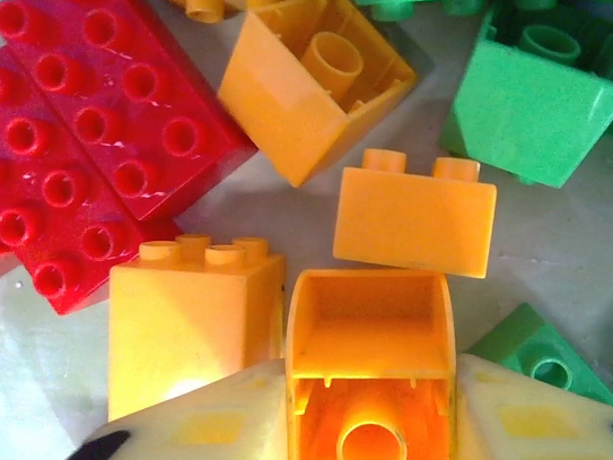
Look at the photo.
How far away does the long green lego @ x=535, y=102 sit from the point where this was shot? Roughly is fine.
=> 9 cm or so.
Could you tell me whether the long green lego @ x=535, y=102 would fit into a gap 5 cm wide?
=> Yes.
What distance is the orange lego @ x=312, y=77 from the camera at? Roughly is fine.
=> I'd say 9 cm.
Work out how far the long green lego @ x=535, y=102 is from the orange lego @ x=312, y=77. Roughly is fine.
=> ~5 cm
